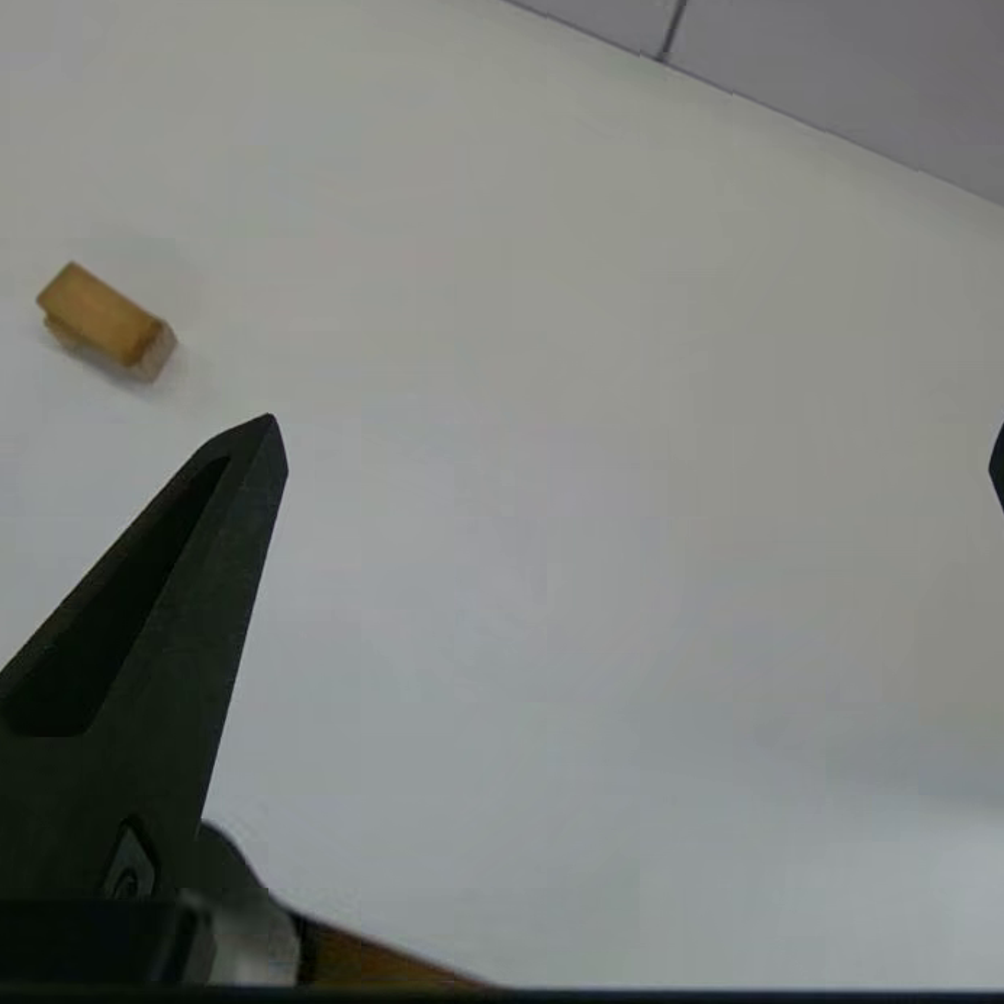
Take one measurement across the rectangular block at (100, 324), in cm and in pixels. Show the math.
Real size ≈ 7.7 cm
Edge pixels: (45, 287), (162, 365)
Size in pixels = √((162 − 45)² + (365 − 287)²) = 141 px
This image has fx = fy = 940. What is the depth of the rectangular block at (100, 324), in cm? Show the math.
Distance = focal length × real size ÷ size in pixels = 940 × 7.7 ÷ 141 = 51.3 cm
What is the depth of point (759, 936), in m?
0.501
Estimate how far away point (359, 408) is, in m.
0.573
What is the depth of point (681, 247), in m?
0.651
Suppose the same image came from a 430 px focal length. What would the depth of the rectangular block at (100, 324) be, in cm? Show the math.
Distance = focal length × real size ÷ size in pixels = 430 × 7.7 ÷ 141 = 23.5 cm
